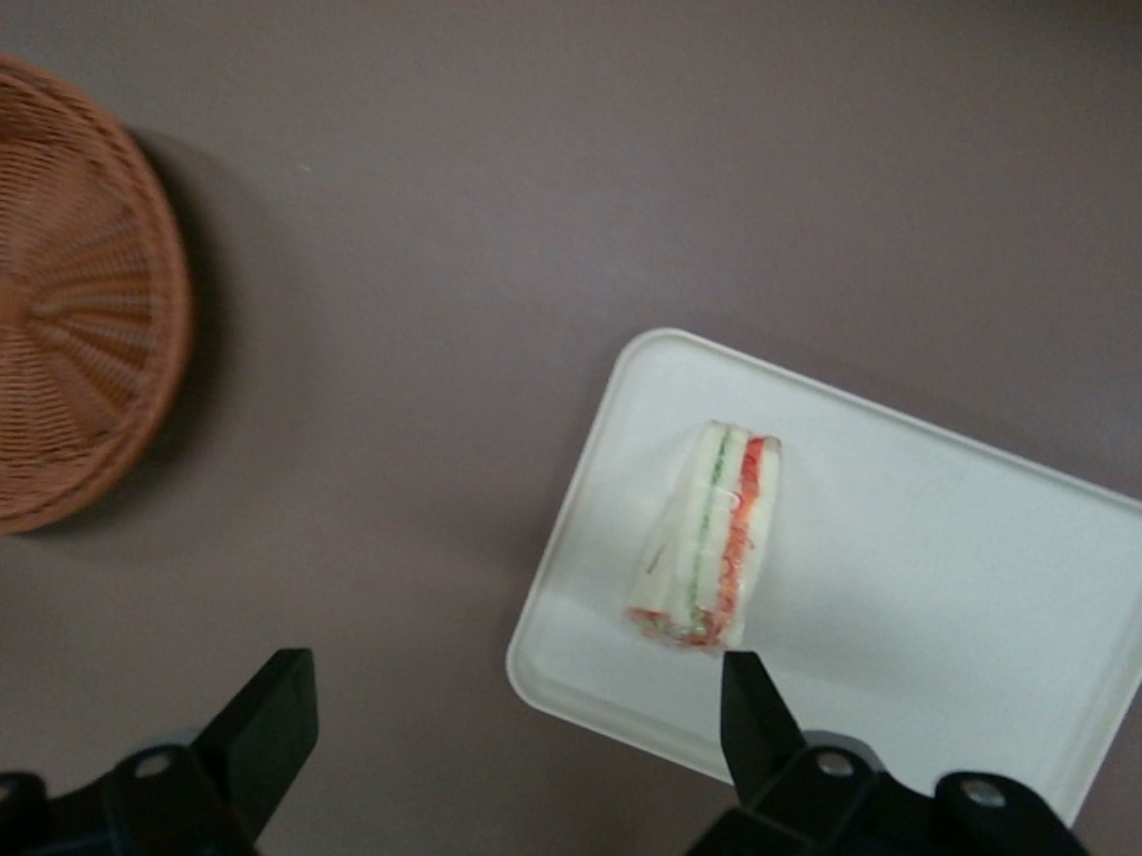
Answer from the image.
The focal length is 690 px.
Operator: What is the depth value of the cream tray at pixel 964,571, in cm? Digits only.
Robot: 44.0
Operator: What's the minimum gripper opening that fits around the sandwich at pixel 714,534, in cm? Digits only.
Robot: 6.8
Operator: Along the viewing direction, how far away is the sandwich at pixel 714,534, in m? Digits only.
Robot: 0.389
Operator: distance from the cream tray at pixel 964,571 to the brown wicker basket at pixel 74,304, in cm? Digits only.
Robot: 60.6
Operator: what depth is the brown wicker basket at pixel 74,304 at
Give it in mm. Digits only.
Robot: 455
